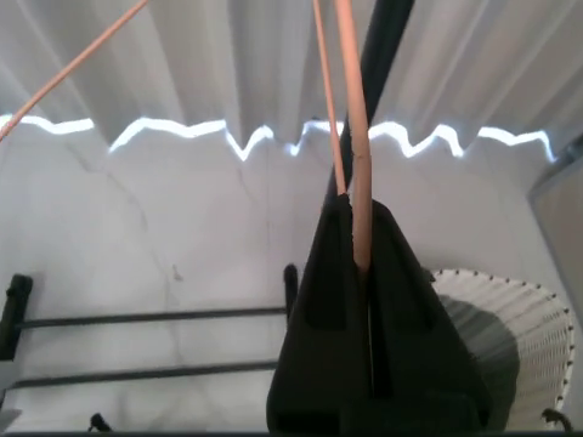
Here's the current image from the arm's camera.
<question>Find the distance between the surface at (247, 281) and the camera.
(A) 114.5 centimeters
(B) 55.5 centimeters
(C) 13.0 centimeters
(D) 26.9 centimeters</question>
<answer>A</answer>
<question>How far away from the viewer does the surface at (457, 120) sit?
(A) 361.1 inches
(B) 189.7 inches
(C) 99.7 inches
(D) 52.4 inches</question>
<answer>D</answer>
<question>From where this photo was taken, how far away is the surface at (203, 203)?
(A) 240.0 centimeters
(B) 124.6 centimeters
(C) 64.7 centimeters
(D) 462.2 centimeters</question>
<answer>B</answer>
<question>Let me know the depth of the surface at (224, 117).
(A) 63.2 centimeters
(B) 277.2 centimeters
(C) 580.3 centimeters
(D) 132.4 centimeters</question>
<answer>D</answer>
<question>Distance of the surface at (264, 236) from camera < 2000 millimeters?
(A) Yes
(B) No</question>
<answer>A</answer>
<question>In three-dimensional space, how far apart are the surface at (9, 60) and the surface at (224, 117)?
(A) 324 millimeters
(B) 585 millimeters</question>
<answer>B</answer>
